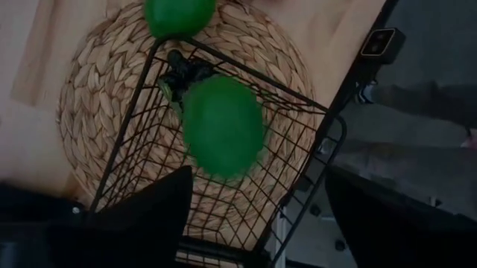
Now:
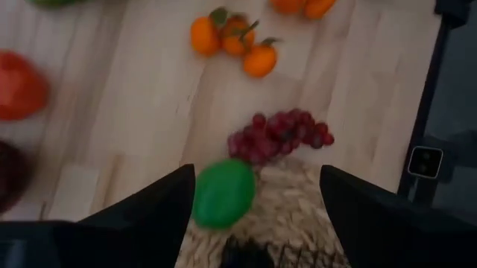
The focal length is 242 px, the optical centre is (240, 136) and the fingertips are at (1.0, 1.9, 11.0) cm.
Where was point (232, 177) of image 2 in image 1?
out of view
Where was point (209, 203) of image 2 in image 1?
[167, 3]
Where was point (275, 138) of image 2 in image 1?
out of view
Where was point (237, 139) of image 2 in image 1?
out of view
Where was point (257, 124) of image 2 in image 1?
out of view
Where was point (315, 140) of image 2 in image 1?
out of view
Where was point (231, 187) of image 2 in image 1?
out of view
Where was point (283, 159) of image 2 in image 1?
[247, 5]
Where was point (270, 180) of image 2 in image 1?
[231, 22]
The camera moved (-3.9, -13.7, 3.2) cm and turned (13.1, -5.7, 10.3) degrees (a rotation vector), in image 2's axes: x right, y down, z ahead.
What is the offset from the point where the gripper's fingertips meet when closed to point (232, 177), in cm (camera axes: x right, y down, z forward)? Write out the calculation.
Same point in image 1: out of view, so can't triangulate
Depth ≈ 26.1 cm
Right of the camera = (x - centre x) * depth / focal length = (232 - 240) * 26.1 / 242 = -0.9 cm
Down from the camera = (y - centre y) * depth / focal length = (177 - 136) * 26.1 / 242 = 4.4 cm
From the fingertips = (right, down, depth) - fingertips = (-0.9, 4.4, 26.1) - (1.0, 1.9, 11.0) = (-1.9, 2.5, 15.1) cm
Between the fingers? no
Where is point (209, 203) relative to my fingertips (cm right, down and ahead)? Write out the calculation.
Same point in image 1: (167, 3)
Lens distortion: small
Without the rotation = (167, 3) rotated by (-13.1, 5.7, -10.3) degrees = (182, 81)
Disparity in y = 81 - 203 = -122 px
Pixels from centre = 81 - 136 = -55 px
Depth = (focal length * move down - pixels from centre * move ahead) / disparity = (242 * (-13.7) - (-55) * 3.2) / (-122) = (-3315.4 - (-176)) / (-122) = -3139.4 / (-122) = 25.7 cm
Right of the camera = (x - centre x) * depth / focal length = (209 - 240) * 25.7 / 242 = -3.3 cm
Down from the camera = (y - centre y) * depth / focal length = (203 - 136) * 25.7 / 242 = 7.1 cm
From the fingertips = (right, down, depth) - fingertips = (-3.3, 7.1, 25.7) - (1.0, 1.9, 11.0) = (-4.3, 5.2, 14.7) cm
Between the fingers? no
